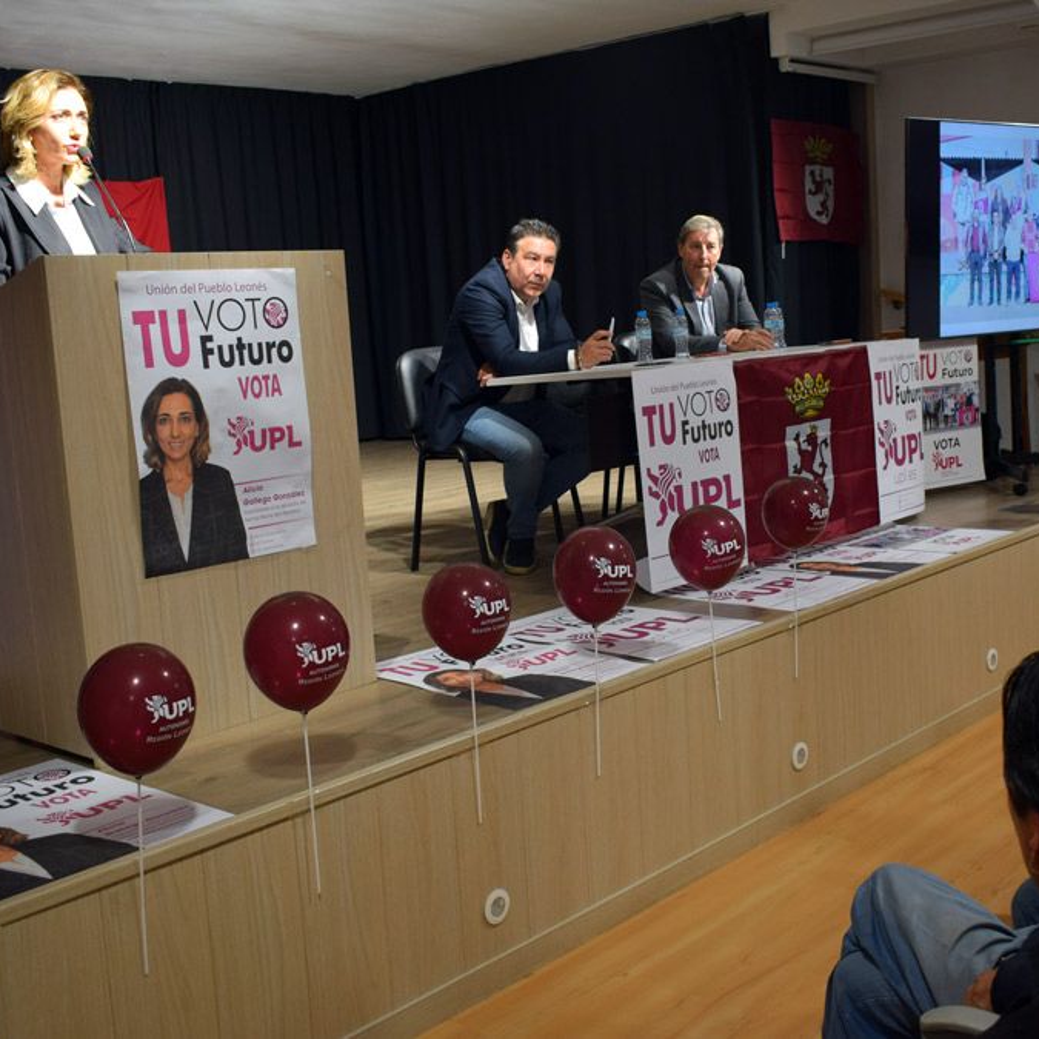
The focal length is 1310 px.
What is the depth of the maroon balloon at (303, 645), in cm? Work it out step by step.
Endpoints: (301, 590), (302, 715)
Real size ~ 20.3 cm
Size in pixels = sqrt((302 - 301)**2 + (715 - 590)**2) = 125 px
Depth = focal length * real size / size in pixels = 1310 * 20.3 / 125 = 212.7 cm
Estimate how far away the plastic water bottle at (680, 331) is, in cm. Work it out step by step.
Endpoints: (676, 297), (683, 357)
Real size ~ 19.1 cm
Size in pixels = sqrt((683 - 676)**2 + (357 - 297)**2) = 60 px
Depth = focal length * real size / size in pixels = 1310 * 19.1 / 60 = 417.0 cm
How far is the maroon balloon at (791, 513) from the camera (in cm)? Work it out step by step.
Endpoints: (794, 475), (794, 552)
Real size ~ 19.0 cm
Size in pixels = 552 - 475 = 77 px
Depth = focal length * real size / size in pixels = 1310 * 19.0 / 77 = 323.2 cm
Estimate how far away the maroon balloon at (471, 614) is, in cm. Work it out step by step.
Endpoints: (467, 563), (467, 665)
Real size ~ 18.9 cm
Size in pixels = 665 - 563 = 102 px
Depth = focal length * real size / size in pixels = 1310 * 18.9 / 102 = 242.7 cm
